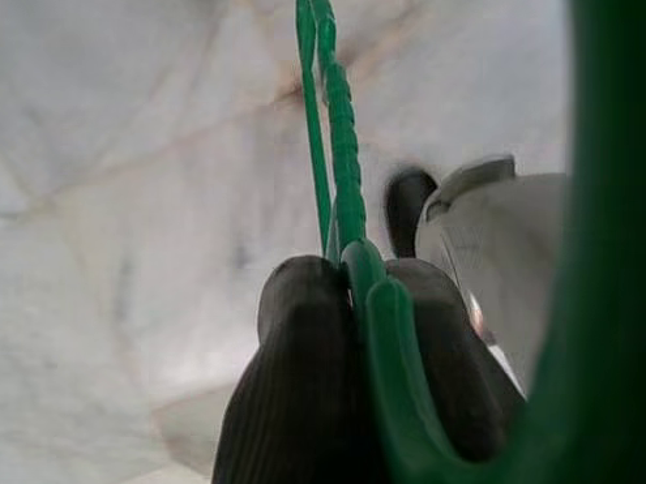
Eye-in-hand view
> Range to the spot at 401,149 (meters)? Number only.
0.620
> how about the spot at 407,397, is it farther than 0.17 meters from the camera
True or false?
False.
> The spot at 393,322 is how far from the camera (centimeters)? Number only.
7.0
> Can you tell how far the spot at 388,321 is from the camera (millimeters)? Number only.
70
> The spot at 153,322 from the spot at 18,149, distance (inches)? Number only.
11.1
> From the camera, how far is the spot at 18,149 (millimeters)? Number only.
676
